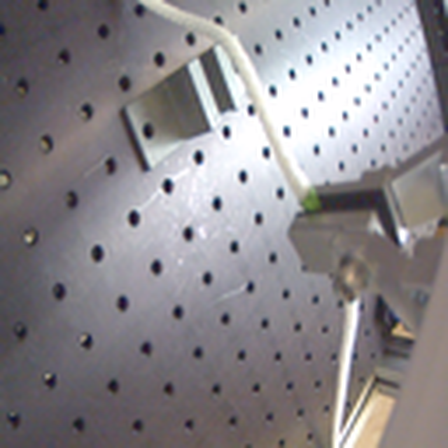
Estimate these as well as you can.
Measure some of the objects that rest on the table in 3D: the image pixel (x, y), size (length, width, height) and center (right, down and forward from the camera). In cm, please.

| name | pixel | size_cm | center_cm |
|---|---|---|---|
| gray metal bracket | [204, 89] | [5.5, 3.0, 2.9] | [-2.2, -4.8, 19.6] |

